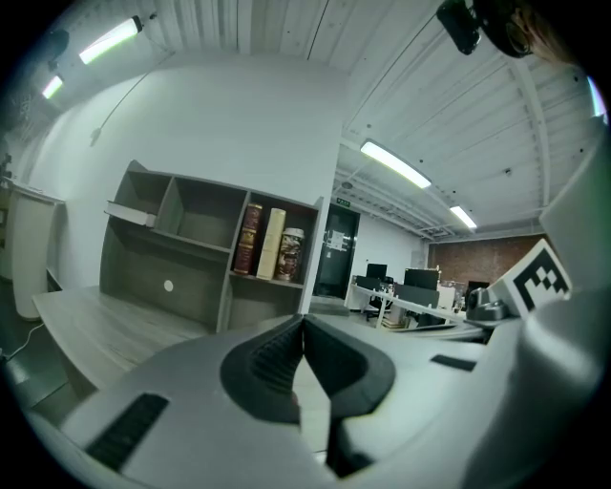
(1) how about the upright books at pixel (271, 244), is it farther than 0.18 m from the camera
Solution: Yes
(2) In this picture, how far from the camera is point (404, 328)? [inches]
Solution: 88.9
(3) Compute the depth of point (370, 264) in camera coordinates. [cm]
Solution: 325.2
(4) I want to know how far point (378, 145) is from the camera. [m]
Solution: 1.334
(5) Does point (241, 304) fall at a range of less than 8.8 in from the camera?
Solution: No
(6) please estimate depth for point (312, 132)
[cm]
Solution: 69.5
